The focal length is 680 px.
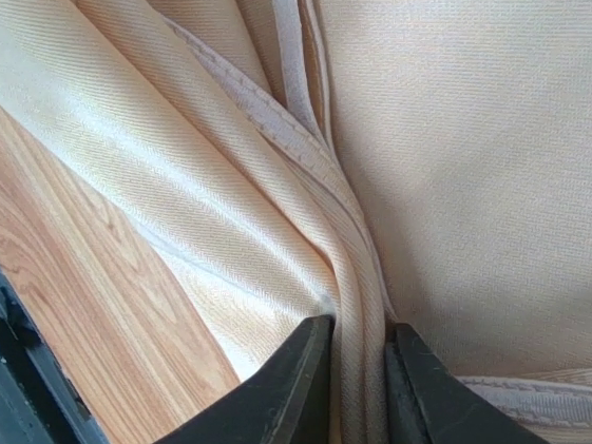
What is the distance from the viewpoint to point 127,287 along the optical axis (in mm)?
219

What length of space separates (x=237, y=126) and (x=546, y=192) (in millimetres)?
62

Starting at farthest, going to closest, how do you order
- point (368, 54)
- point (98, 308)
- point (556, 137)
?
point (98, 308), point (368, 54), point (556, 137)

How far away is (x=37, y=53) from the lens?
142 mm

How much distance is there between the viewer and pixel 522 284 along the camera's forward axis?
0.128 m

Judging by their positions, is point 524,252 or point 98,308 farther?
point 98,308

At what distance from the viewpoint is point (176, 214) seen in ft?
0.487

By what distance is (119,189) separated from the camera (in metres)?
0.152

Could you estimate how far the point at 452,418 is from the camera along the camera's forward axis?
3.39 inches

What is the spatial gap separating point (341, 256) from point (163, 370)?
0.357 feet

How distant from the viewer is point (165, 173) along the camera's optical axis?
143 mm

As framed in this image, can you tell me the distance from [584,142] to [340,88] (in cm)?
5.2

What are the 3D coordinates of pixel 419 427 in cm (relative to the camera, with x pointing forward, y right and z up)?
(8.6, 1.6, -2.7)

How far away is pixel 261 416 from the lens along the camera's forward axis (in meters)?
0.090

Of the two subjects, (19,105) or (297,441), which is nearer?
(297,441)

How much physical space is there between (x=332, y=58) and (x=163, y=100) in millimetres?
35

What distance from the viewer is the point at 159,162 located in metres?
0.141

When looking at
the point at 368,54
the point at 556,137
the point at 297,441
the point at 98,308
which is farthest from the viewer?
the point at 98,308

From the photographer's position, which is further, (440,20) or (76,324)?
(76,324)

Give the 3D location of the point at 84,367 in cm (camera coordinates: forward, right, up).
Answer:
(25.4, -7.6, -5.3)

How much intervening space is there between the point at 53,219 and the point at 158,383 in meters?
0.065

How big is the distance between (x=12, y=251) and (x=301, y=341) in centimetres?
17.3

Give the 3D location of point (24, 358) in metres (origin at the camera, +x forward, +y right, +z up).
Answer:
(0.300, -0.115, -0.058)
